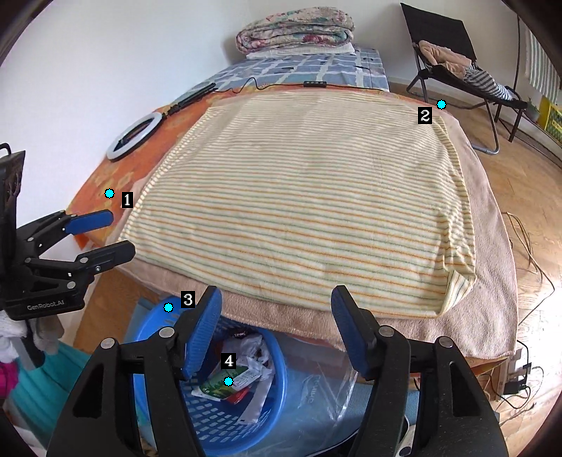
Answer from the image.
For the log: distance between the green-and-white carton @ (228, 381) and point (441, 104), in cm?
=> 185.9 cm
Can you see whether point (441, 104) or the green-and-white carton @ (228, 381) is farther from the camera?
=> Point (441, 104)
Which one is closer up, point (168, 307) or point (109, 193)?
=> Point (168, 307)
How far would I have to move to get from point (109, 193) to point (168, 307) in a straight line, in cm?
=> 38.0 cm
